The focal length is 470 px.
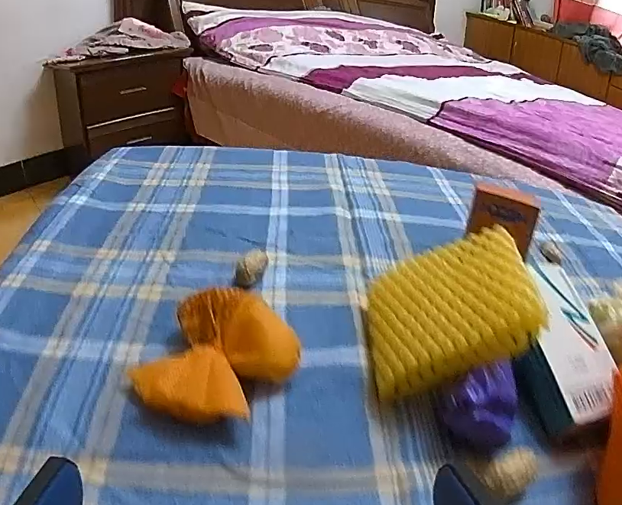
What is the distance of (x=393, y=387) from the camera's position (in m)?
0.188

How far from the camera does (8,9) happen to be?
1.321m

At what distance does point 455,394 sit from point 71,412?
157 mm

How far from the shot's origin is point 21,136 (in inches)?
61.91

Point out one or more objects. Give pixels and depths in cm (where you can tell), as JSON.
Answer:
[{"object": "yellow foam net", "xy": [450, 318]}, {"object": "purple wrapper", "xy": [481, 409], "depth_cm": 16.5}, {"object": "white box", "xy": [572, 356], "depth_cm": 19.5}, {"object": "crumpled orange net", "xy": [217, 356]}]

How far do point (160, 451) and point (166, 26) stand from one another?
75.18 inches

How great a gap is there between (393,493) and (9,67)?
1.903 m

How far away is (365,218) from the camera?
343 mm

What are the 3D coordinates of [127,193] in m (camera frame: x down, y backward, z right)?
(-0.050, -0.350, -0.142)

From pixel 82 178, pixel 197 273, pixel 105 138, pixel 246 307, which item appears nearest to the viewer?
pixel 246 307

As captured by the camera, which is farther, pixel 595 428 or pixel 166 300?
pixel 166 300

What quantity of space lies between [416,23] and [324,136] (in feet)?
6.546

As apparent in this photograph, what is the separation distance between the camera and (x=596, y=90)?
8.445 feet

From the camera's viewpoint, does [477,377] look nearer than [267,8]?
Yes

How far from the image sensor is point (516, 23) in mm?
3004

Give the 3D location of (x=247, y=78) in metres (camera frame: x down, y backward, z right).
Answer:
(-0.557, -1.411, -0.185)

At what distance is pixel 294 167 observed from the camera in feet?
1.371

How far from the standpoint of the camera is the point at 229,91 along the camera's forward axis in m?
1.440
